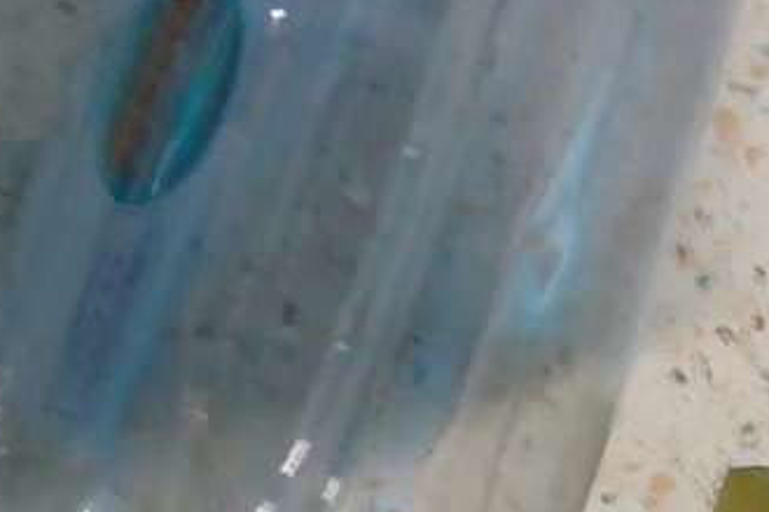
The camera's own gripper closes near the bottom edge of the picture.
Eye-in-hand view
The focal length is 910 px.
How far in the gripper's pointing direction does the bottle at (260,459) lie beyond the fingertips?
~0.7in
